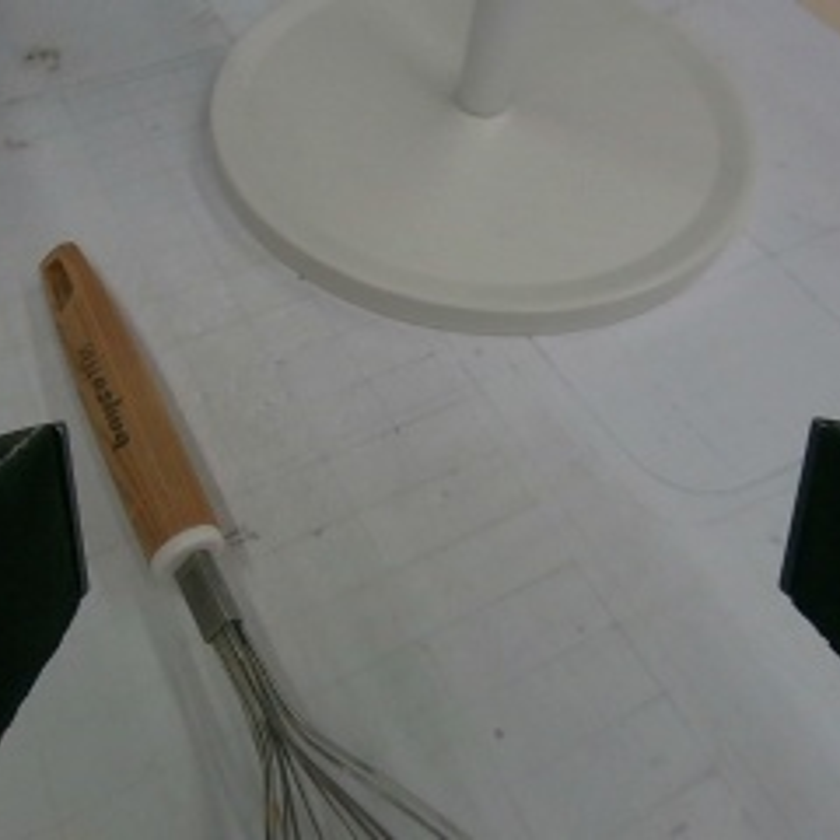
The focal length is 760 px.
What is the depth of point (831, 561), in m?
0.084
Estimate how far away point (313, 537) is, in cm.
20.8
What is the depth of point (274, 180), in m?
0.269
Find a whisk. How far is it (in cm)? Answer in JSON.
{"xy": [330, 796], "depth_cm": 17.5}
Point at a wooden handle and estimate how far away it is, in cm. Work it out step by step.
Location: (134, 432)
Endpoints: (88, 419), (159, 390)
Size in the image = sqrt((159 - 88)**2 + (419 - 390)**2) = 77 px
True size ~ 2.1 cm
Depth = focal length * true size / size in the image = 760 * 2.1 / 77 = 20.7 cm
